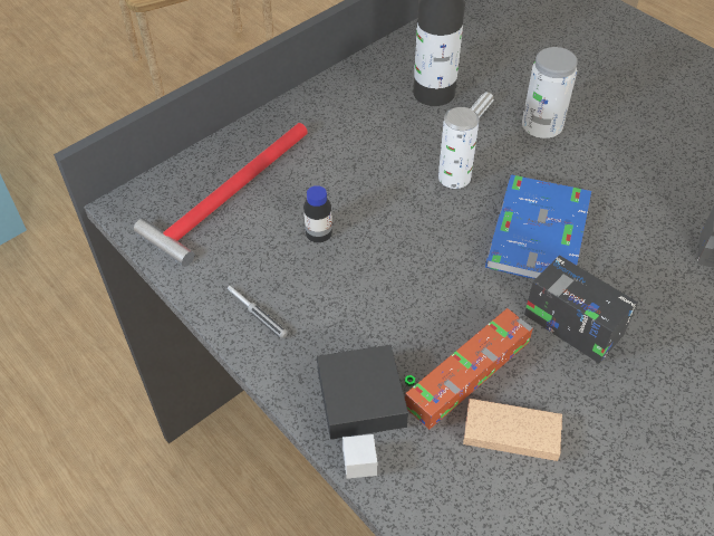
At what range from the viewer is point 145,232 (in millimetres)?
1299

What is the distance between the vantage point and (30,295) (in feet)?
7.53

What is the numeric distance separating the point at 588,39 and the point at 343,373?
0.89 meters

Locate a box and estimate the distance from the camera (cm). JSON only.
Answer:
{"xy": [362, 392], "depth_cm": 110.1}

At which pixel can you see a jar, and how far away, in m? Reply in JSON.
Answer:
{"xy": [549, 92], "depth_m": 1.374}

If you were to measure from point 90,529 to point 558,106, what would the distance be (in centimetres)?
135.3

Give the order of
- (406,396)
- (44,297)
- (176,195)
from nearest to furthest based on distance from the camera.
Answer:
(406,396) → (176,195) → (44,297)

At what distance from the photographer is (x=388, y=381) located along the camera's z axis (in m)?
1.11

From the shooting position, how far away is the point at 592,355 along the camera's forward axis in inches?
46.17

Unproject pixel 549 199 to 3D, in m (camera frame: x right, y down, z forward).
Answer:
(0.302, -0.108, 1.343)

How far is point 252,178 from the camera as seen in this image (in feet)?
4.56

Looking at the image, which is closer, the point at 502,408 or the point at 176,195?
the point at 502,408

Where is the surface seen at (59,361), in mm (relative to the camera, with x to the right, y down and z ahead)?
(-775, 243, 2159)

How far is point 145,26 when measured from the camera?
242.4cm

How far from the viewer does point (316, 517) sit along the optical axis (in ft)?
6.23

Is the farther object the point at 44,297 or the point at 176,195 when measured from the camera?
the point at 44,297

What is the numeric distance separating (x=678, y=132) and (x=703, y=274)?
1.014 feet

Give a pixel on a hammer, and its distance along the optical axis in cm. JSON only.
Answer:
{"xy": [214, 201], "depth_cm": 134.0}

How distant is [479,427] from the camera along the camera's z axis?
109.2 cm

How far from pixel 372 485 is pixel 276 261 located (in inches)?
15.35
